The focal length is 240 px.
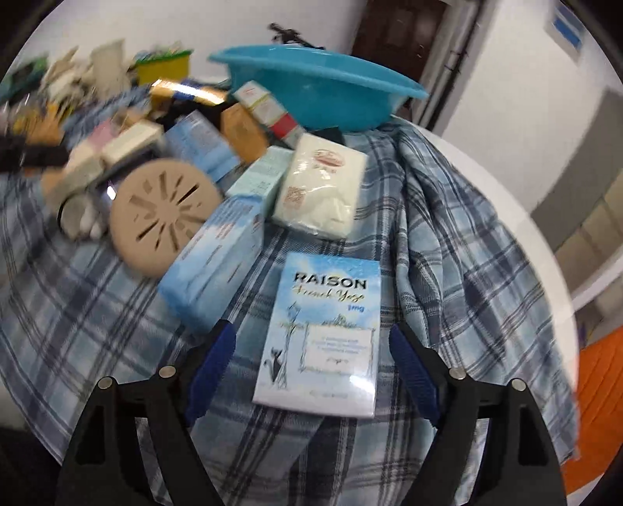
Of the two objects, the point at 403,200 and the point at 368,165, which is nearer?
the point at 403,200

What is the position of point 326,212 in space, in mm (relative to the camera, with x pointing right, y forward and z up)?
(11, 167, 34)

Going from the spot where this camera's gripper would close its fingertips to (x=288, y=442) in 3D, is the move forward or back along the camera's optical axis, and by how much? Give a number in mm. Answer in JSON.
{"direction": "back", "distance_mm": 30}

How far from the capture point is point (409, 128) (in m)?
0.298

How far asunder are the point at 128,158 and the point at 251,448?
0.219 m

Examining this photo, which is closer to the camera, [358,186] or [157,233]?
[157,233]

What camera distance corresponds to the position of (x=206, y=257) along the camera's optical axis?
0.116 m

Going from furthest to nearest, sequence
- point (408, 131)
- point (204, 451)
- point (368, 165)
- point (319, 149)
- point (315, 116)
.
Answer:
point (408, 131) → point (315, 116) → point (368, 165) → point (319, 149) → point (204, 451)

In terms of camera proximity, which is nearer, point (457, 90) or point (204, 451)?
point (204, 451)

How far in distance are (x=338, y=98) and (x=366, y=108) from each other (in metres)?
0.047

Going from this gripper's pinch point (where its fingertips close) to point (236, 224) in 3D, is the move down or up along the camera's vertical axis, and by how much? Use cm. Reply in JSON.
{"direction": "up", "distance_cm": 5.7}

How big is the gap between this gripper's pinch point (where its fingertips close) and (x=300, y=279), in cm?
2.7

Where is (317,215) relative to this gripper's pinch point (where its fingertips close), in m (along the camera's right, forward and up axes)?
(0.004, 0.036, 0.067)

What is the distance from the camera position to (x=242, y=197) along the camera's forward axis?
0.145 meters

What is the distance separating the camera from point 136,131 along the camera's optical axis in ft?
0.500

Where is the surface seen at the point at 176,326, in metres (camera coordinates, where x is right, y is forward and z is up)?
(-0.083, 0.128, -0.041)

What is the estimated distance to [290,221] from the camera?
16.2cm

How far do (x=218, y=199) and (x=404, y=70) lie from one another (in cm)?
412.9

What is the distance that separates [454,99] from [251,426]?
178.6 cm

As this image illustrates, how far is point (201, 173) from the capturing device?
155mm

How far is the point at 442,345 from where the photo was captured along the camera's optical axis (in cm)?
15.1

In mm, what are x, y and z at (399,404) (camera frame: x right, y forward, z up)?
(54, 118, -86)

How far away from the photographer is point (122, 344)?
0.363 feet

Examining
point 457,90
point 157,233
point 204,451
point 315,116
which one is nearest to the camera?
point 204,451

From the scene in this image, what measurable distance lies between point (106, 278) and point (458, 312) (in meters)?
0.278

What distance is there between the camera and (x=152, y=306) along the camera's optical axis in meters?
0.131

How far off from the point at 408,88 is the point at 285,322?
1.010 feet
